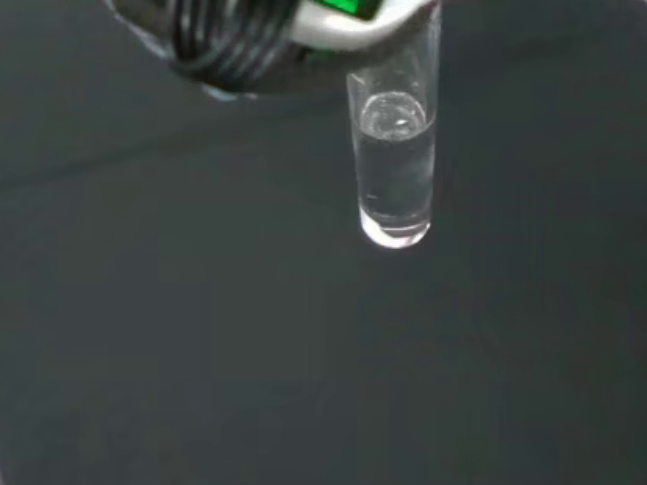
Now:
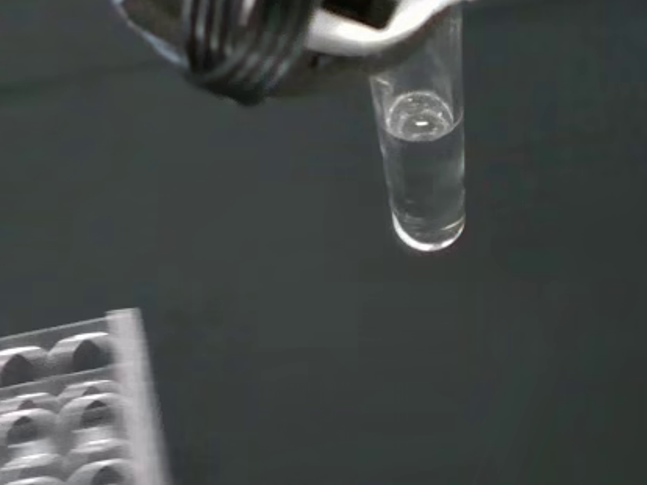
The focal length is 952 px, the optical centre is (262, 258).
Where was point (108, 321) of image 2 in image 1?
out of view
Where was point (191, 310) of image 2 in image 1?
[60, 422]
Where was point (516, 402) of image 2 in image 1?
[382, 475]
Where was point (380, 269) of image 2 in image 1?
[245, 358]
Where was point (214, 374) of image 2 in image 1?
[86, 484]
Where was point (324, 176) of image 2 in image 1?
[186, 272]
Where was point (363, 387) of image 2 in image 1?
[234, 478]
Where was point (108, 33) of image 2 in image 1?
out of view
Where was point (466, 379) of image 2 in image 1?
[333, 457]
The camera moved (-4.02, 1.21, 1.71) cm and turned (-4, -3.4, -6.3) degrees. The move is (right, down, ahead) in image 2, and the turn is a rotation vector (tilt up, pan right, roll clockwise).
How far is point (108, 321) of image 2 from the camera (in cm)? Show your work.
Same point in image 1: out of view, so can't triangulate
Depth by eye ≈ 34.7 cm
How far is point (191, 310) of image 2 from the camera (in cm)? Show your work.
Same point in image 1: (60, 422)
Lens distortion: small
With the camera's turn undone = (60, 422) rotated by (4, 3.4, 6.3) degrees = (107, 333)
Parallax in x = 107 − 191 = -84 px
Pixels from centre = 107 − 262 = -155 px
Depth = (focal length × move right − pixels from centre × move ahead) / parallax = (952 × (-4.02) − (-155) × 1.71) / (-84) = (-3827.04 − (-265.05)) / (-84) = -3561.99 / (-84) = 42.4 cm
